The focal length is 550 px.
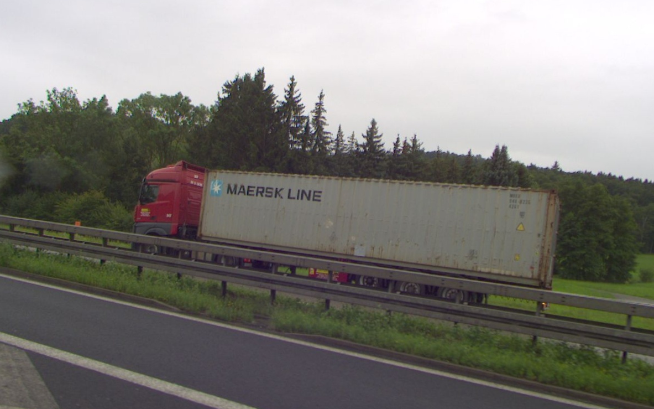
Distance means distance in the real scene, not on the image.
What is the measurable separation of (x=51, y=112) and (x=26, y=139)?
623 cm

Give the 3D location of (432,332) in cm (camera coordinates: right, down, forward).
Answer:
(196, 229, 1005)

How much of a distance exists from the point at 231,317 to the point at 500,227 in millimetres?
8713

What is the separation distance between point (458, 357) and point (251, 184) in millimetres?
12364

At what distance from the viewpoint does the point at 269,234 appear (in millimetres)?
19024

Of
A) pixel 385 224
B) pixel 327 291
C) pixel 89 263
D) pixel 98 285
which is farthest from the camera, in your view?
pixel 385 224

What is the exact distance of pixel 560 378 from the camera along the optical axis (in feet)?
26.3

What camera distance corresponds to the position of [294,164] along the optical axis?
2272 inches

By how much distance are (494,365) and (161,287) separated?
7.14 metres

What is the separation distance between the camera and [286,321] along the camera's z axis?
33.1 ft

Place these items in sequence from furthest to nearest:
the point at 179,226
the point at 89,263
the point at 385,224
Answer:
the point at 179,226, the point at 385,224, the point at 89,263

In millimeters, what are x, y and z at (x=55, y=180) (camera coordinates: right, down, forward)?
(-34970, -2994, 69704)

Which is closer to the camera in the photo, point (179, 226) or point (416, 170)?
point (179, 226)

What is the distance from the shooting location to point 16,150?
71.9m

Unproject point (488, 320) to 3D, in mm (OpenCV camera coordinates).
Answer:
(2756, 1904, 9273)

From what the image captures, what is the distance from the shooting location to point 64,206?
5792 cm

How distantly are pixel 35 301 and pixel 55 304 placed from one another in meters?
0.39

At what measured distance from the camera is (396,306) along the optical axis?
1000 cm

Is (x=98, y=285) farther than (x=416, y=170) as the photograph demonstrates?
No

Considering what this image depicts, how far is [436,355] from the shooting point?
28.6 ft

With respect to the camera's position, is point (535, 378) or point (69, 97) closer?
point (535, 378)

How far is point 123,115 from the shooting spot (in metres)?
75.7

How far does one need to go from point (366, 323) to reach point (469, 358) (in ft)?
7.33
